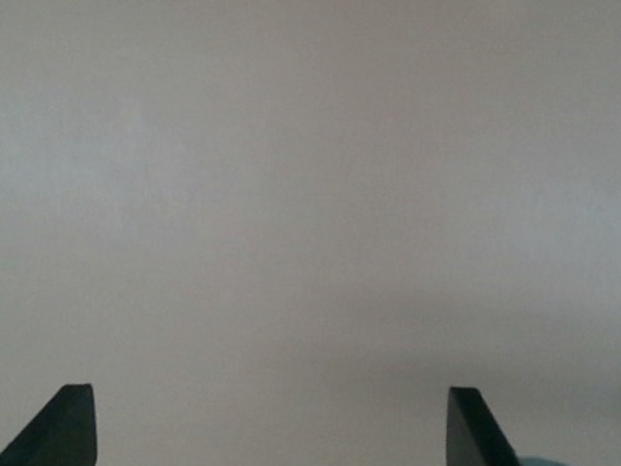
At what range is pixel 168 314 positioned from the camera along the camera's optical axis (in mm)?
615

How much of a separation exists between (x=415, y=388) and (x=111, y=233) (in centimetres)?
35.2

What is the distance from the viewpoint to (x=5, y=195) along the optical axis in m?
0.602

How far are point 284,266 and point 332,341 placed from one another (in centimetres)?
9.2

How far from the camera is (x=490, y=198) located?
2.088 ft

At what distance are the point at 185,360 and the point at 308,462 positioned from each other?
0.164m

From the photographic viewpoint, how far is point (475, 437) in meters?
0.128

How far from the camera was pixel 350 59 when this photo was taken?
0.625 metres

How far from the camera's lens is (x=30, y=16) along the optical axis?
0.601 meters

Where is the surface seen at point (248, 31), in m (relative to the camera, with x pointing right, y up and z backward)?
(-0.065, 0.212, -0.617)

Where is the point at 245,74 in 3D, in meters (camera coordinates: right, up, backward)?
(-0.068, 0.166, -0.617)

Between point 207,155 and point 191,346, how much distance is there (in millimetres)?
197

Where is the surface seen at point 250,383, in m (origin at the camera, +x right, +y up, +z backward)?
(-0.061, -0.153, -0.621)

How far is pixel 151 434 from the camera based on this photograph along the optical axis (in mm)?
616

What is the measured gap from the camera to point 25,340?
1.988 ft

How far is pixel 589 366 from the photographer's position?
2.119 feet

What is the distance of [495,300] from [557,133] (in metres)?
0.192
